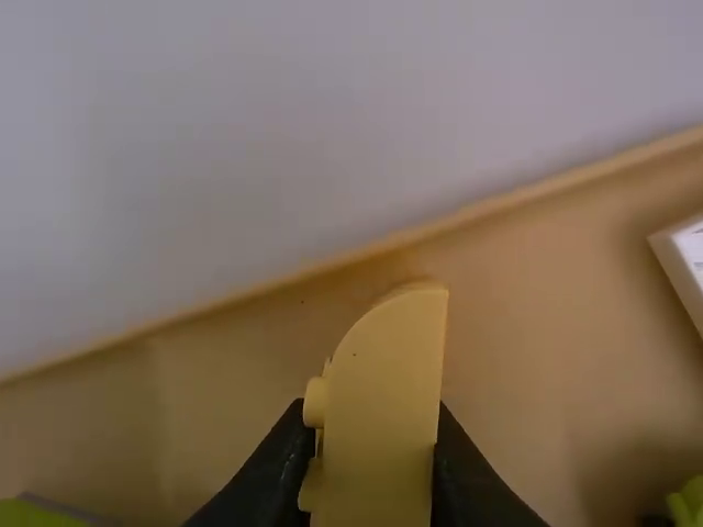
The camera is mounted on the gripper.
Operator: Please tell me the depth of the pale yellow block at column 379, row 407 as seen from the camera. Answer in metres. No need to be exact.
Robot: Depth: 0.07 metres.
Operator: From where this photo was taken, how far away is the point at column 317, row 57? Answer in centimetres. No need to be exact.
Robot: Roughly 11 centimetres from the viewpoint.
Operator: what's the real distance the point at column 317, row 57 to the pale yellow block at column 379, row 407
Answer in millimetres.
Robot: The distance is about 84 millimetres.
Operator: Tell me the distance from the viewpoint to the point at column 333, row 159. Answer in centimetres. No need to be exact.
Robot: About 11 centimetres from the camera.
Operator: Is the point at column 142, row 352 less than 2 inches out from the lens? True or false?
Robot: False
